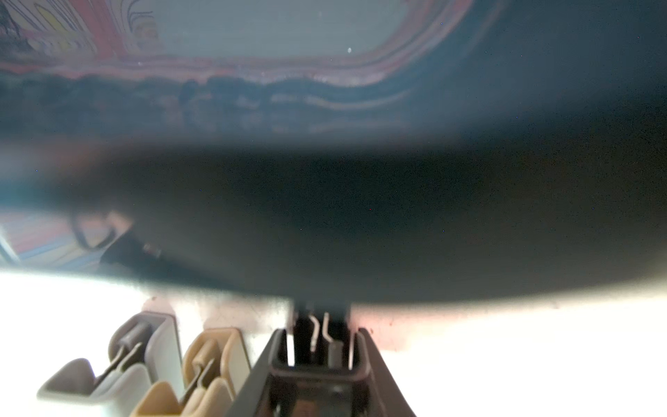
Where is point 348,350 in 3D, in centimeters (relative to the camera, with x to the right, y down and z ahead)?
(0.9, 4.8, 8.5)

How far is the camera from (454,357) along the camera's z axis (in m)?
0.098

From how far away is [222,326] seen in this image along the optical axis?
10.7 cm

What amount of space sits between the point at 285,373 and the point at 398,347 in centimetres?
5.3

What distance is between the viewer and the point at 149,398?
77 millimetres

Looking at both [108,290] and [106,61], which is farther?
[108,290]

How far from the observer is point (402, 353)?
10.1 centimetres

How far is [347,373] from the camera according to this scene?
72 millimetres

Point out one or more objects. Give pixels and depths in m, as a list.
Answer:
- black pliers (321,332): 0.089 m

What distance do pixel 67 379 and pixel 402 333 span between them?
12.4cm

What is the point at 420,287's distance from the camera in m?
0.092

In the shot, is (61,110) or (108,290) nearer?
(61,110)

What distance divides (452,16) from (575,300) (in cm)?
10.3

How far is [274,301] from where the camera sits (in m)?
0.101

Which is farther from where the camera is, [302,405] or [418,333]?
[418,333]

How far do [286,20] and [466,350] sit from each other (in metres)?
0.133

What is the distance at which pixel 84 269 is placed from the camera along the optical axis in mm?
108

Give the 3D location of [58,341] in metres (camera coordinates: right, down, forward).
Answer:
(-0.140, 0.065, 0.122)
